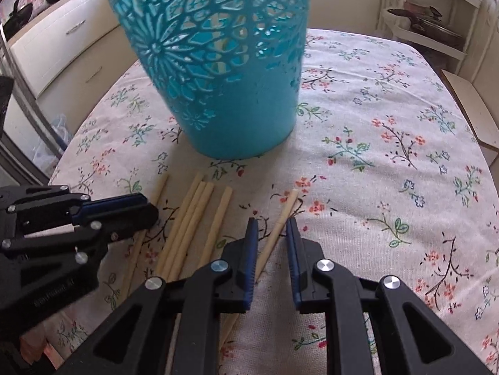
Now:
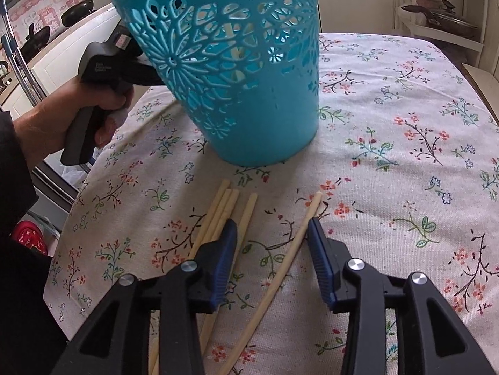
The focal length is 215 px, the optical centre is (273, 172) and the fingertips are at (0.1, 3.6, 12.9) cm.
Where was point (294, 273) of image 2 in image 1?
[269, 270]
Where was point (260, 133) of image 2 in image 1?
[239, 127]
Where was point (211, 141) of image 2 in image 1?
[188, 131]
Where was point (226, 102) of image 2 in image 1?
[207, 93]
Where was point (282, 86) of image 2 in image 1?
[265, 81]
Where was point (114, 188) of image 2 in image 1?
[86, 176]
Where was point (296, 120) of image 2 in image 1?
[275, 116]
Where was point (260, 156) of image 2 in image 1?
[236, 149]
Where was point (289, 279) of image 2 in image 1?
[264, 275]
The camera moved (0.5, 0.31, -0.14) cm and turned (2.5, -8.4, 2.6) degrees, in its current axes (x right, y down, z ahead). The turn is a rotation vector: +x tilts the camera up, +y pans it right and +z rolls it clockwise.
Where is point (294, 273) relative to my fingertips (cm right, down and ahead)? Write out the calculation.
Match in image 1: (269, 270)
Lens distortion: too large to triangulate
Depth: about 11.2 cm
Right of the camera: about 1.2 cm
Down from the camera: about 5.8 cm
Offset = (right, down, depth) - fingertips = (1.2, 5.8, 11.2) - (0.1, 3.6, 12.9) = (1.1, 2.2, -1.7) cm
Between the fingers? maybe
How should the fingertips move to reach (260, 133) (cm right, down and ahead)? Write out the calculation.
Match in image 1: (239, 127)
Lens distortion: small
Without the rotation = (239, 127) rotated by (-2.5, 8.4, -2.6) degrees = (269, 138)
Disparity in x = 269 - 260 = 9 px, too small to triangulate
Depth: about 13.5 cm
Right of the camera = (x - centre x) * depth / focal length = (260 - 273) * 13.5 / 215 = -0.8 cm
Down from the camera = (y - centre y) * depth / focal length = (133 - 172) * 13.5 / 215 = -2.4 cm
Offset = (right, down, depth) - fingertips = (-0.8, -2.4, 13.5) - (0.1, 3.6, 12.9) = (-0.9, -6.0, 0.6) cm
Between the fingers? no
